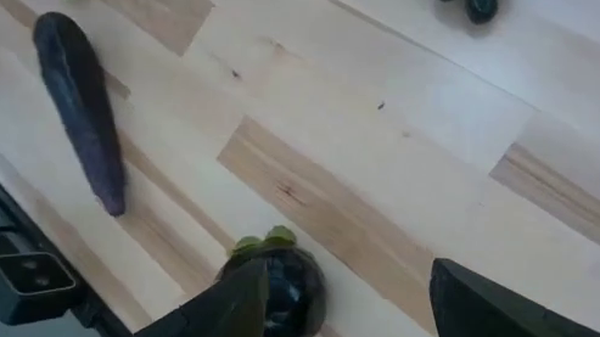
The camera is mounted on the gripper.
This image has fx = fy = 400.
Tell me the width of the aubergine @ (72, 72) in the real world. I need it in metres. Approx. 0.037 metres
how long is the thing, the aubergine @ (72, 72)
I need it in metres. Approx. 0.150 metres
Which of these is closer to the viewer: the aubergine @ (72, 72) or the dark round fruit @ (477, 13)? The dark round fruit
